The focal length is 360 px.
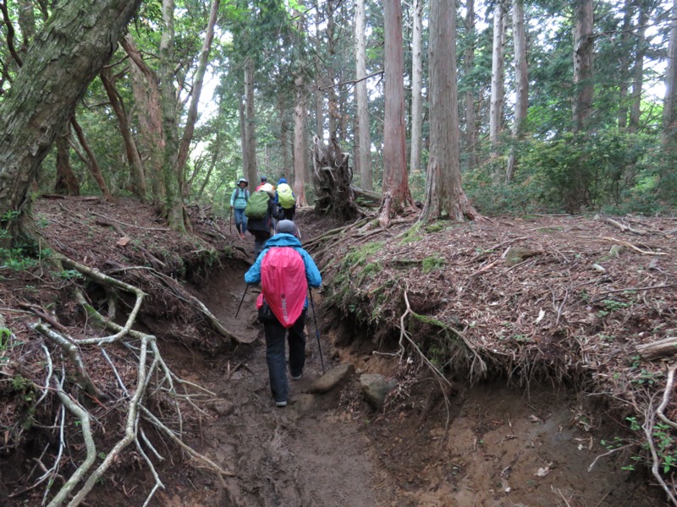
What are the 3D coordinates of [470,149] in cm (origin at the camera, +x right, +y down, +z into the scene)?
(714, -559, 1936)

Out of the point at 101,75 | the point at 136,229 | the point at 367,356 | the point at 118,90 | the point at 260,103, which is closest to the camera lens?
the point at 367,356

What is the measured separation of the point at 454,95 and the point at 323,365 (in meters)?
5.61

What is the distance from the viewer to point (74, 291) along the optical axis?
365 centimetres

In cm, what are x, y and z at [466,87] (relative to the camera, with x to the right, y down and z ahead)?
(700, -908, 1962)

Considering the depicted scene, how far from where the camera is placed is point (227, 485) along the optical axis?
10.3 ft

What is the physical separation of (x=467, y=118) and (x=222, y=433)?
24.2 metres

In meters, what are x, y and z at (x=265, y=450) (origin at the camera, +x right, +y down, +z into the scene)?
(-0.80, 2.16, 3.93)

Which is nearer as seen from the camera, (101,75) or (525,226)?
(525,226)

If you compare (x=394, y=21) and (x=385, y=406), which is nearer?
(x=385, y=406)

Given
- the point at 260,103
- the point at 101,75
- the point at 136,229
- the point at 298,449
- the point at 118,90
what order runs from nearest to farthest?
1. the point at 298,449
2. the point at 136,229
3. the point at 101,75
4. the point at 118,90
5. the point at 260,103

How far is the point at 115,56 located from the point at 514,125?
46.9 ft

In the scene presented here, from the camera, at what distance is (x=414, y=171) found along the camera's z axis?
16.7 m

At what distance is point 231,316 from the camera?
7070 millimetres

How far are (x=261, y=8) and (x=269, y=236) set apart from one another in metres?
8.43

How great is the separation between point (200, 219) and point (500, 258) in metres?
7.97

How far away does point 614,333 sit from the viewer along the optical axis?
2984mm

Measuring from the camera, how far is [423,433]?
369 centimetres

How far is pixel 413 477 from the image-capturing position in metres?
3.39

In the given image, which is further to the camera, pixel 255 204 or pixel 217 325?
pixel 255 204

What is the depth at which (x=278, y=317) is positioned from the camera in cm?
486

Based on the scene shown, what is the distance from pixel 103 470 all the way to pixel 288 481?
6.49 feet

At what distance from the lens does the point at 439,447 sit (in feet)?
11.3
